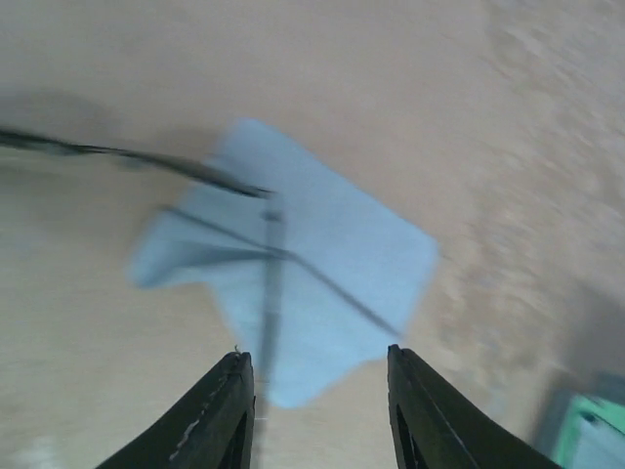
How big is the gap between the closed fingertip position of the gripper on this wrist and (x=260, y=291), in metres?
0.098

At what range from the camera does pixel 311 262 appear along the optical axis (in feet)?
0.651

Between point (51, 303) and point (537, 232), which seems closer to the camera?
point (51, 303)

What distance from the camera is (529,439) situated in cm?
23.2

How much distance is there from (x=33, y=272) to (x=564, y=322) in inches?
11.88

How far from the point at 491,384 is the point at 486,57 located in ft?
0.685

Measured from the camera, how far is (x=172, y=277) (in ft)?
0.579

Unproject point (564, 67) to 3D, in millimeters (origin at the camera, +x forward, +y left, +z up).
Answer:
(273, -182, 121)

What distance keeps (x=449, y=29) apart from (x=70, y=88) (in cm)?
22.0

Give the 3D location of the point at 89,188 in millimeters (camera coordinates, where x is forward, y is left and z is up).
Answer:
(169, 100, 21)

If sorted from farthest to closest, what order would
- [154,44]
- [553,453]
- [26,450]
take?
[553,453], [154,44], [26,450]

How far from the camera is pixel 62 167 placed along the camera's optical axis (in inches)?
6.56

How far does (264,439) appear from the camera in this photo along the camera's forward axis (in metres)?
0.183

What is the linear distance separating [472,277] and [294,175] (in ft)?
0.406

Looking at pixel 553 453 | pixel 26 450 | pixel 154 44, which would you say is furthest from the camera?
pixel 553 453

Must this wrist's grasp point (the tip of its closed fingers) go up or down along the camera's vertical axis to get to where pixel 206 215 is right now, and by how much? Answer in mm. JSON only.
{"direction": "up", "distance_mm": 44}

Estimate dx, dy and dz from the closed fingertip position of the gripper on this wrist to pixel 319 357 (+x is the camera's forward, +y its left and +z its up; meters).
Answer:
(0.100, -0.002, -0.028)

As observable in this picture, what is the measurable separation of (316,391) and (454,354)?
0.281ft

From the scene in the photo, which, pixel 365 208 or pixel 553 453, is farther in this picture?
pixel 553 453

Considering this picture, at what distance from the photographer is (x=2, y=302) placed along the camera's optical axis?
0.155m

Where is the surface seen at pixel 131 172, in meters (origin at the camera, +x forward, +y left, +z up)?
(0.175, 0.084, 0.029)

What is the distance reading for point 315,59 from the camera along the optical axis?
0.691 feet

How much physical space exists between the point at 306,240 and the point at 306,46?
108mm

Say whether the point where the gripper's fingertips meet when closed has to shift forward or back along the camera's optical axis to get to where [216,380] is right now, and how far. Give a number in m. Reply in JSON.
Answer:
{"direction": "back", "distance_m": 0.019}

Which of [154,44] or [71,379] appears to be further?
[154,44]

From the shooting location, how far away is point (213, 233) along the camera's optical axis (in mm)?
184

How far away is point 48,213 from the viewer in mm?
163
